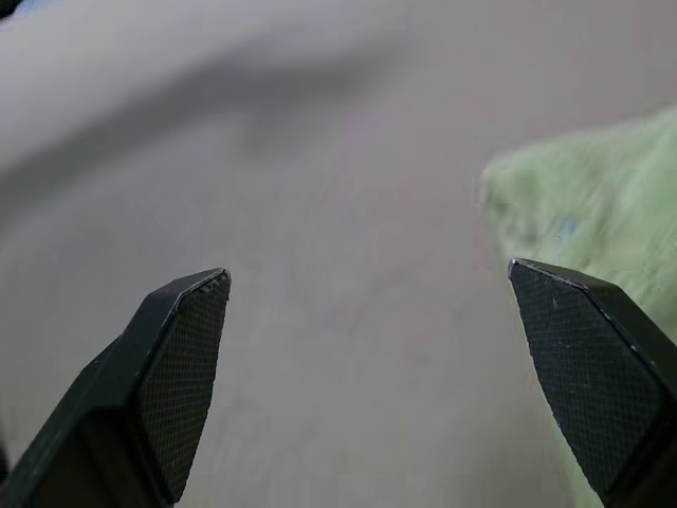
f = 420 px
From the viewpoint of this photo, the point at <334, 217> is 0.221 m away.
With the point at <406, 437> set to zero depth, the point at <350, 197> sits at 0.081 m.
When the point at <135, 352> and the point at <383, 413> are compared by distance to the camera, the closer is the point at <135, 352>.
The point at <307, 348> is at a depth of 0.181 m.
